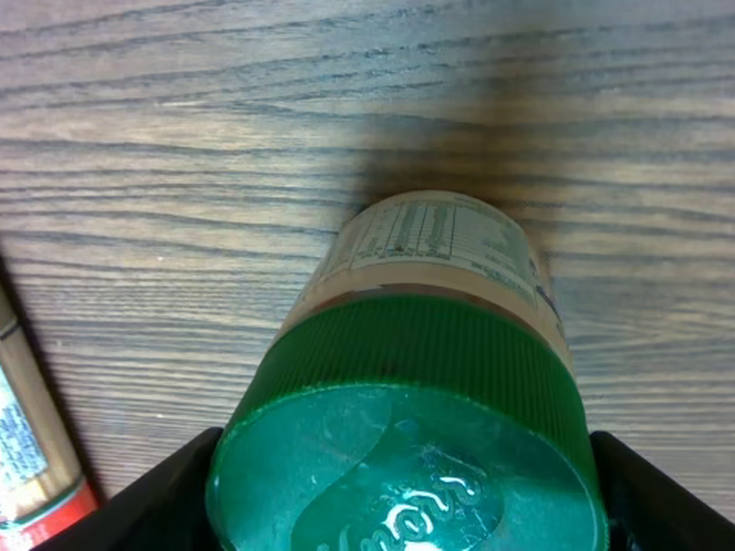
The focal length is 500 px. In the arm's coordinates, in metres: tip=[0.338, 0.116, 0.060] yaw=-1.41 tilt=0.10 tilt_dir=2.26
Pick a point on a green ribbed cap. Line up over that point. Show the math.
Green ribbed cap: at (406, 444)
Where the gripper would land: (412, 455)
Offset right in the image ≈ 0.001 m
Offset up in the image ≈ 0.021 m
Image right, in the arm's axes = (cos(yaw), sin(yaw)) = (cos(-1.41), sin(-1.41)) = (0.160, -0.987)
Image up, in the arm's axes = (-sin(yaw), cos(yaw)) = (0.987, 0.160)
Move = offset right × image right + offset up × image up = 0.001 × (0.160, -0.987) + 0.021 × (0.987, 0.160) = (0.021, 0.002) m
Goal = tip + move = (0.338, 0.116) + (0.021, 0.002) = (0.359, 0.118) m
Length of the move = √(0.021² + 0.002²) = 0.021 m
Lined up before moving (within 0.02 m)? 0.021 ≥ 0.02, so no
